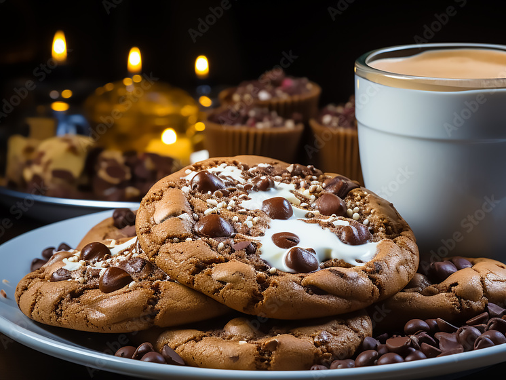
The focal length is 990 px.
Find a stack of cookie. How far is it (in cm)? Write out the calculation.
Location: (254, 268)
Endpoints: (20, 285), (504, 268)
Apparent size = √((504 − 20)² + (285 − 268)²) = 484 px
Physical size ≈ 16.3 cm
Depth = focal length × physical size / apparent size = 990 × 16.3 / 484 = 33.3 cm
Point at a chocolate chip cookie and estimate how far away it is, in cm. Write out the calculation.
Location: (277, 237)
Endpoints: (138, 213), (417, 262)
Apparent size = √((417 − 138)² + (262 − 213)²) = 283 px
Physical size ≈ 9.6 cm
Depth = focal length × physical size / apparent size = 990 × 9.6 / 283 = 33.6 cm
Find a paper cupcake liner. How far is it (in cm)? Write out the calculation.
Location: (252, 140)
Endpoints: (205, 138), (299, 143)
Apparent size = √((299 − 205)² + (143 − 138)²) = 94 px
Physical size ≈ 5.3 cm
Depth = focal length × physical size / apparent size = 990 × 5.3 / 94 = 55.8 cm
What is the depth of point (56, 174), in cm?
51.0
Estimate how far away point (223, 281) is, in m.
0.315
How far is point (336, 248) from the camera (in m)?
0.335
